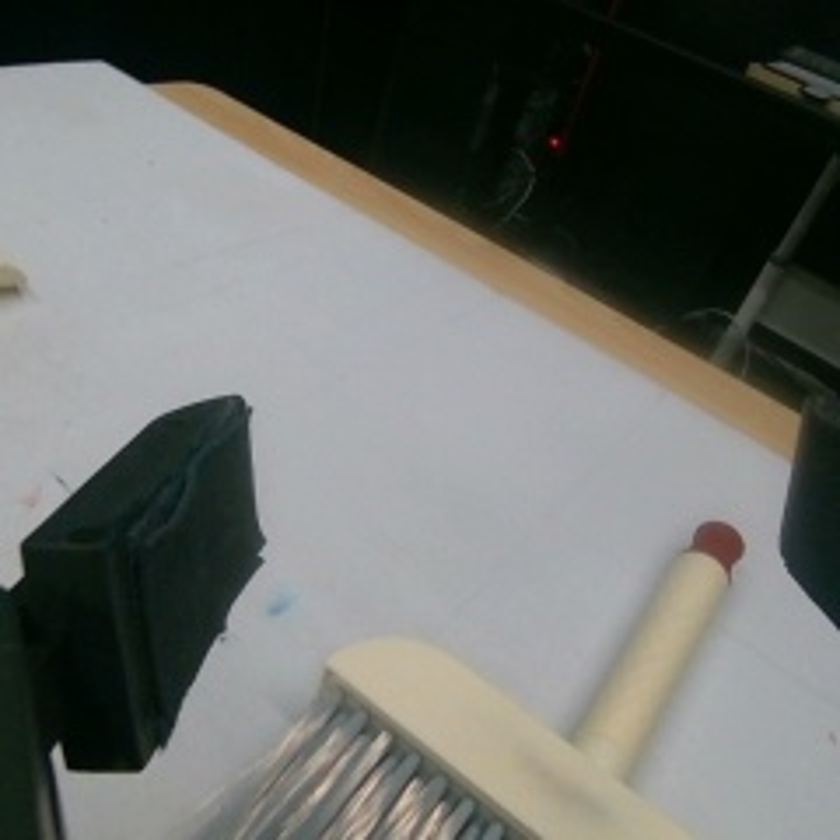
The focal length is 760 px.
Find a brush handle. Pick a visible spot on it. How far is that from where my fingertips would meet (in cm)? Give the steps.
Where the fingertips would meet: at (520, 464), depth ≈ 11.2 cm
Brush handle: at (617, 726), depth ≈ 23.9 cm
Ahead = object depth - fingertip depth = 23.9 - 11.2 = 12.7 cm
Right of the fingertips ≈ 4.1 cm
Down from the fingertips ≈ 9.0 cm
Distance = sqrt(ahead^2 + right^2 + down^2) = sqrt(12.7^2 + 4.1^2 + 9.0^2) = 16.1 cm
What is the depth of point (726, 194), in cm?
171.9
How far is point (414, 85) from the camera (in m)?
1.528
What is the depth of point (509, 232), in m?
2.098
